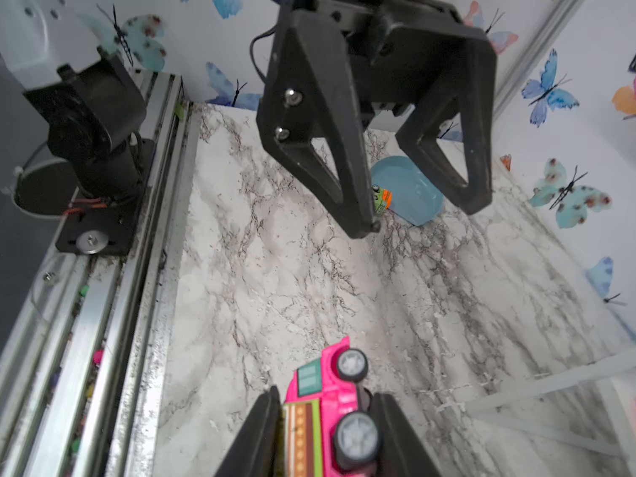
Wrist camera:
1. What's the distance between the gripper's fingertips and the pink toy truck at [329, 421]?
Distance is 1.4 centimeters.
